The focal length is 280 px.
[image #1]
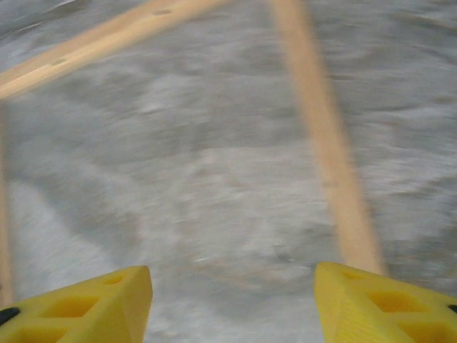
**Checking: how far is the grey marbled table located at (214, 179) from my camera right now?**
~0.22m.

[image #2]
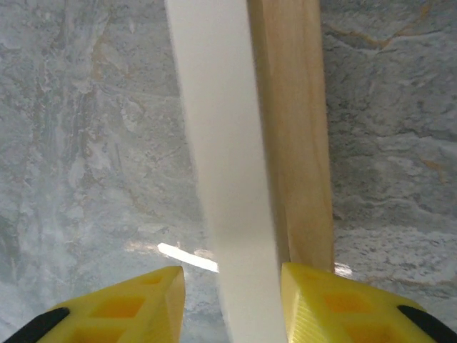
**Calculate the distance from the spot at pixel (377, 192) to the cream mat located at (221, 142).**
~0.06m.

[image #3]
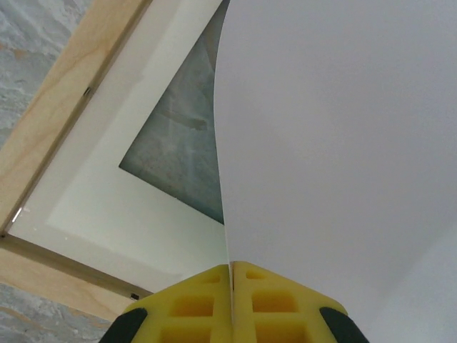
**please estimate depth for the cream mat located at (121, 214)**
~0.14m.

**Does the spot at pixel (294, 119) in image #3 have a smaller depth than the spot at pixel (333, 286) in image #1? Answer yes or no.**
No.

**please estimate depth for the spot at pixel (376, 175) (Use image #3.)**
~0.15m.

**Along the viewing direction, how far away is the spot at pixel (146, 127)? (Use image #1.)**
~0.24m.

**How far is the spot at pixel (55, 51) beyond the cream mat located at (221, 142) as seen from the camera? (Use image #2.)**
~0.02m.

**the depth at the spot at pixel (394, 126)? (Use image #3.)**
~0.15m.

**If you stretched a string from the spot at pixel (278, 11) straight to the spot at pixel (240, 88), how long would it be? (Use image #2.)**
~0.03m.

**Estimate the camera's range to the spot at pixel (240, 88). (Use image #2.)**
~0.09m.

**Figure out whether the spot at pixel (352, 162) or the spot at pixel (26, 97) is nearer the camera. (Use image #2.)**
The spot at pixel (352, 162).

